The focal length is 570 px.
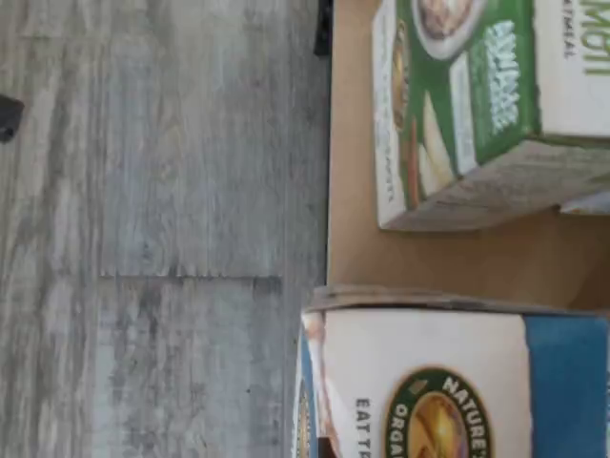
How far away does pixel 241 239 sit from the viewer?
1.389ft

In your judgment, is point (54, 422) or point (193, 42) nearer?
point (54, 422)

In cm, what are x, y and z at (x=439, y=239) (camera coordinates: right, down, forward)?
(7.7, 0.0, 34.7)

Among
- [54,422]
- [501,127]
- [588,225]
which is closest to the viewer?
[501,127]

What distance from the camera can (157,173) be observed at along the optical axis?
1.398 feet

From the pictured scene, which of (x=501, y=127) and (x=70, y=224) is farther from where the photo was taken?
(x=70, y=224)

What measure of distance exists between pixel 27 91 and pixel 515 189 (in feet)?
1.227

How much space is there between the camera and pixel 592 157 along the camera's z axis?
0.162 meters

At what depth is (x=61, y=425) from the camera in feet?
1.324

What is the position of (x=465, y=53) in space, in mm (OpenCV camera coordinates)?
(48, -59, 184)

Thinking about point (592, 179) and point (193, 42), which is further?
point (193, 42)

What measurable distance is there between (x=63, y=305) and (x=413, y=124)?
0.293 meters

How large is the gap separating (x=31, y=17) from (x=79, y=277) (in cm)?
20.1

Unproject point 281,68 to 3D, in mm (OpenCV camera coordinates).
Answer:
(-24, -131, 440)

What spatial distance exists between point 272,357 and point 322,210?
0.373 ft

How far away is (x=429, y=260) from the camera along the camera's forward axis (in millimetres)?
345

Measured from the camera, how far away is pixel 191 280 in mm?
418

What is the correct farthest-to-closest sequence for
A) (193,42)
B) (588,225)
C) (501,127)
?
1. (193,42)
2. (588,225)
3. (501,127)

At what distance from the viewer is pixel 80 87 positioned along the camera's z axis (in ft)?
1.416

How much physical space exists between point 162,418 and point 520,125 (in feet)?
1.117

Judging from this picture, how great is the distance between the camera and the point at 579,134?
0.148 meters

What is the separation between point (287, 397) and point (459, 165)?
0.877 feet

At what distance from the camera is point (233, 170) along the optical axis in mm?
429
